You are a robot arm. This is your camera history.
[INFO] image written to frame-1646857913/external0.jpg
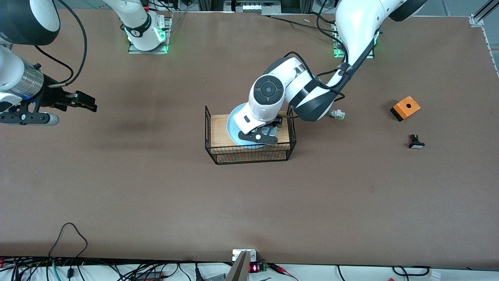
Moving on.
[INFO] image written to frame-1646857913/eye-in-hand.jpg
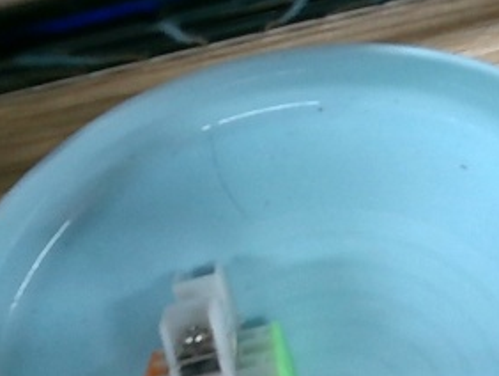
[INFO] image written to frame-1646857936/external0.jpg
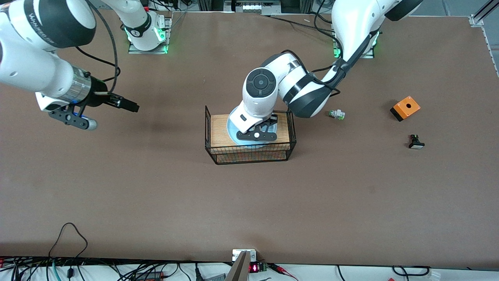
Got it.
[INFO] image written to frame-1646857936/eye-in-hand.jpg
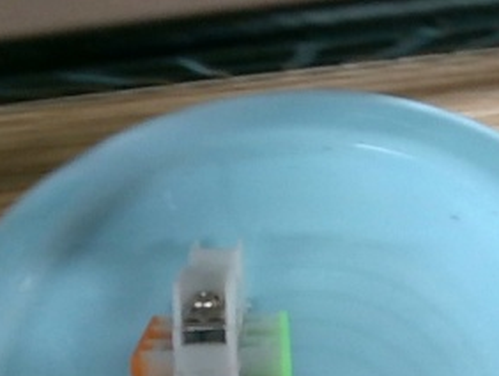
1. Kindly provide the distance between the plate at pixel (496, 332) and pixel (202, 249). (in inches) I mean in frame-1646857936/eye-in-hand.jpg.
3.0 inches.
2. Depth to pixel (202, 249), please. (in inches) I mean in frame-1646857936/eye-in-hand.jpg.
6.4 inches.
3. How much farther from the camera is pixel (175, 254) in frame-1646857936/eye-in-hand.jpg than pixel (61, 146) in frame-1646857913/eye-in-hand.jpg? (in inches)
1.1 inches.
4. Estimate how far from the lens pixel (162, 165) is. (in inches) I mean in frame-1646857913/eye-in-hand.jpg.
5.8 inches.
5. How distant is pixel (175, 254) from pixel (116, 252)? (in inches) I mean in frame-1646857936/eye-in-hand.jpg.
0.6 inches.
